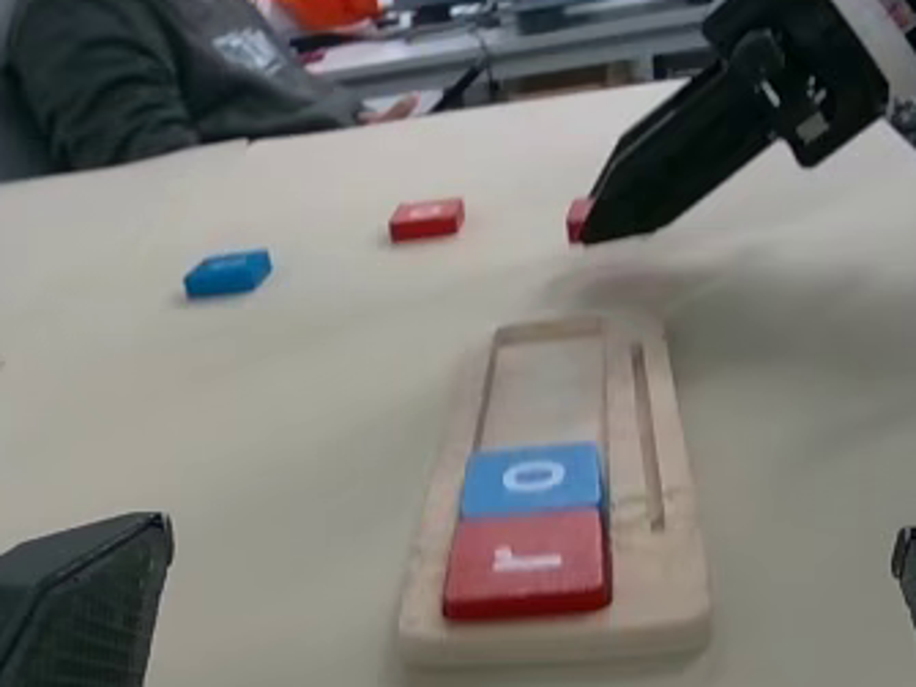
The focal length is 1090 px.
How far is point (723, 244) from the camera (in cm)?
37.5
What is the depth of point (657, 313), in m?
0.327
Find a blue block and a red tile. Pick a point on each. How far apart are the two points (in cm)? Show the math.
Blue block: at (509, 483), depth: about 23.3 cm
Red tile: at (515, 567), depth: about 20.5 cm
Difference in the image plane: about 1.6 cm
Depth difference = 23.3 - 20.5 = 2.8 cm
Total distance = sqrt(difference in the image plane^2 + depth difference^2) = sqrt(1.6^2 + 2.8^2) = 3.2 cm
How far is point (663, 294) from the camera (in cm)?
34.1
